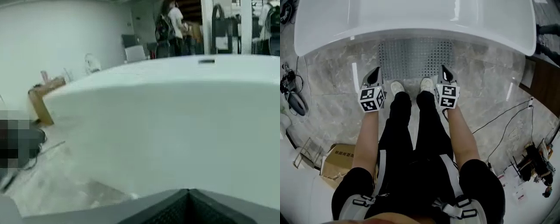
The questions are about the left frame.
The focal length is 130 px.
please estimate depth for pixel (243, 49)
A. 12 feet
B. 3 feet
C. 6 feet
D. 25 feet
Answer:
C.
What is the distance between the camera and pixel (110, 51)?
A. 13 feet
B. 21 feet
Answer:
A.
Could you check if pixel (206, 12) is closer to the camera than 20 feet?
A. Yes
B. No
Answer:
A.
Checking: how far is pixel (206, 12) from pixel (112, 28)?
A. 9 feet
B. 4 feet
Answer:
A.
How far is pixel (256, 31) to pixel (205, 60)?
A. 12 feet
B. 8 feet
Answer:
B.
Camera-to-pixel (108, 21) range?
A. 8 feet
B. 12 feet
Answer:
B.
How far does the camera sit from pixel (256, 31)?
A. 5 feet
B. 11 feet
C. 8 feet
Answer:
A.
